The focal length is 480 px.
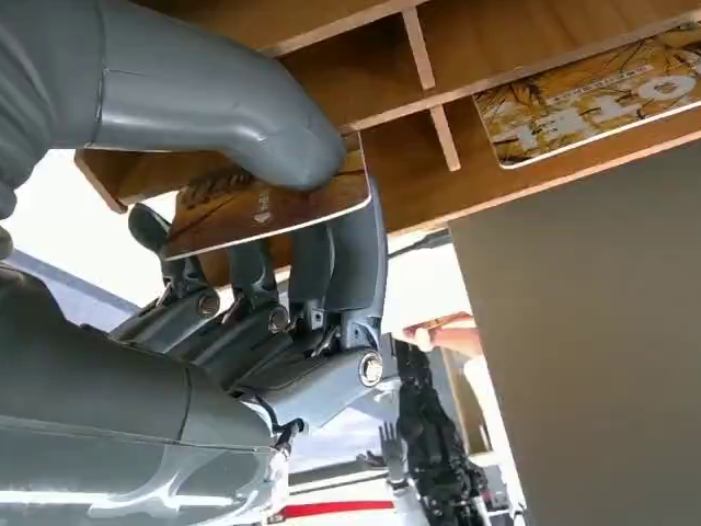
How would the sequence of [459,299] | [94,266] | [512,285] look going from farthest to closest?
1. [459,299]
2. [94,266]
3. [512,285]

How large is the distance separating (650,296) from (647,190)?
8.3 cm

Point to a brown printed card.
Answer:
(269, 202)

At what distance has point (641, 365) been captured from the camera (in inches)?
9.19

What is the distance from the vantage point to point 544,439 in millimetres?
228

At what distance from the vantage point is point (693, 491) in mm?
193

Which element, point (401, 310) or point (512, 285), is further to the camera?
point (401, 310)

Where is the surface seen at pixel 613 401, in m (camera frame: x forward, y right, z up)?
(0.227, 0.126, -0.066)

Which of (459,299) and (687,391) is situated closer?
(687,391)

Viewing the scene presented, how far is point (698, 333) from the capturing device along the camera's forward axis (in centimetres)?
23.2

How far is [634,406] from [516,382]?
5.4cm

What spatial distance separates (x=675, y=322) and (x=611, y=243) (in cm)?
6.1

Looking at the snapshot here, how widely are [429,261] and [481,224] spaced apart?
12.8cm

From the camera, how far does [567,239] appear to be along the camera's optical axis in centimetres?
29.9

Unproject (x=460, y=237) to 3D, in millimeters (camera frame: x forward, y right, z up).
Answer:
(336, 77, 18)

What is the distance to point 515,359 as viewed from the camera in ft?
0.85

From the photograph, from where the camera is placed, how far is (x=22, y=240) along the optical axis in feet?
1.11

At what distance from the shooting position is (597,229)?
0.29 meters
